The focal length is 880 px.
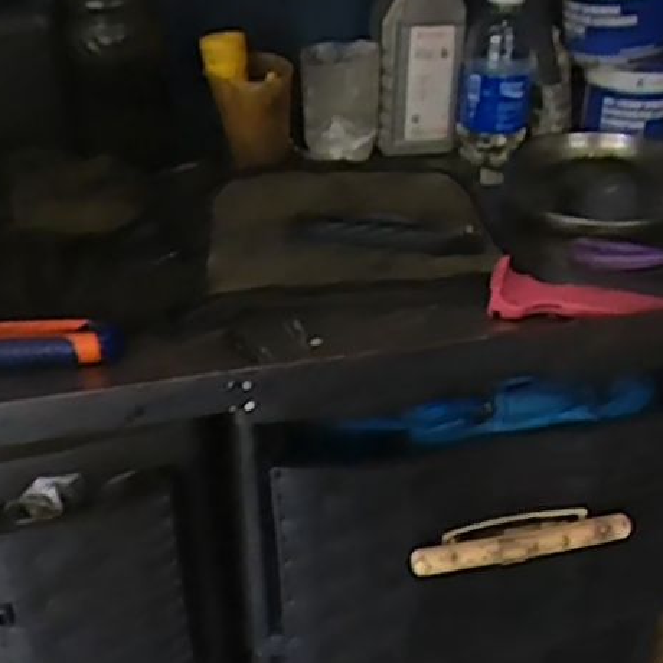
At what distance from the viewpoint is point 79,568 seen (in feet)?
1.687

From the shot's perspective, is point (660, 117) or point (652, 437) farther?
point (660, 117)

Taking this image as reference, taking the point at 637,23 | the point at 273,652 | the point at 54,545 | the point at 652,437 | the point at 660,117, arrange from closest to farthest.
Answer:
1. the point at 54,545
2. the point at 652,437
3. the point at 273,652
4. the point at 637,23
5. the point at 660,117

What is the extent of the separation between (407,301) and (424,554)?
0.535 feet

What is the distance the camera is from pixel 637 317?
54.4cm

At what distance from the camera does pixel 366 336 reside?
535 mm

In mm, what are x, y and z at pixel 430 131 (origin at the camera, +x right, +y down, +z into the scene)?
(93, -189, 832)

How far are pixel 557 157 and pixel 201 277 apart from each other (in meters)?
0.406

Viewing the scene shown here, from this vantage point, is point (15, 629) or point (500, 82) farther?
point (500, 82)

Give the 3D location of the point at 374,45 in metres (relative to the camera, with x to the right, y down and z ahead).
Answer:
(0.038, -0.257, 0.794)

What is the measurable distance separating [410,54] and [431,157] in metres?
0.099

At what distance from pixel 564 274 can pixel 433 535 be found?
23.5 cm

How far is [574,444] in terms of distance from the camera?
535 mm

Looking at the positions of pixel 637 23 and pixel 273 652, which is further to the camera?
pixel 637 23

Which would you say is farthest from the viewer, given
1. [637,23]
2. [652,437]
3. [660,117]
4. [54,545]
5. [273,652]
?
[660,117]

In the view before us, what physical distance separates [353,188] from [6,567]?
40.7cm

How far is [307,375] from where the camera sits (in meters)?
0.506

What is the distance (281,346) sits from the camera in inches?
20.81

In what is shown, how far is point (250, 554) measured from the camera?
1.938ft

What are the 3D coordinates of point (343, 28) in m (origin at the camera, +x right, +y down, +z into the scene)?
(0.011, -0.275, 0.802)

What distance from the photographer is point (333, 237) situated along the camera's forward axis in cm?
64.4

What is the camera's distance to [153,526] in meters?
0.517

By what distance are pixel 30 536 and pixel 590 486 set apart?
333 mm
